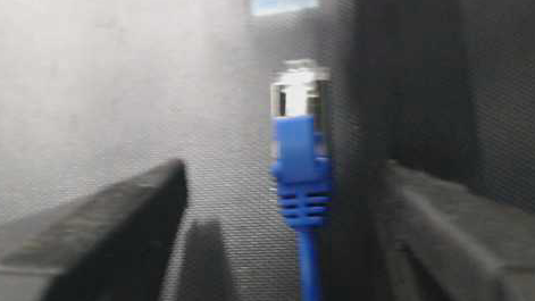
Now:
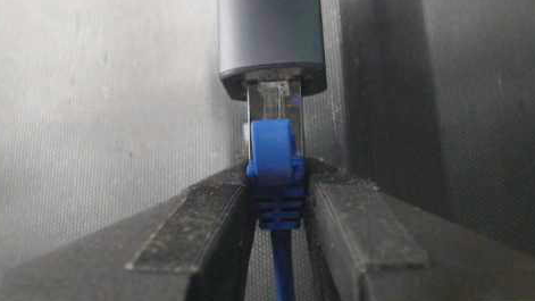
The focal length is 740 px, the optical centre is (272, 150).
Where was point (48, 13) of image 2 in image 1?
out of view
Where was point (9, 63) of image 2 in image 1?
out of view
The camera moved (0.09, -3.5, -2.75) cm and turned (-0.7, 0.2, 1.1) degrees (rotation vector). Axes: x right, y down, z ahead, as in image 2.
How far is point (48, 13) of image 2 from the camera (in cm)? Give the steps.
Same point in image 1: out of view, so can't triangulate
Depth: about 25.3 cm
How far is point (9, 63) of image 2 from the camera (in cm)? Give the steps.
Same point in image 1: out of view, so can't triangulate
Depth: about 24.8 cm
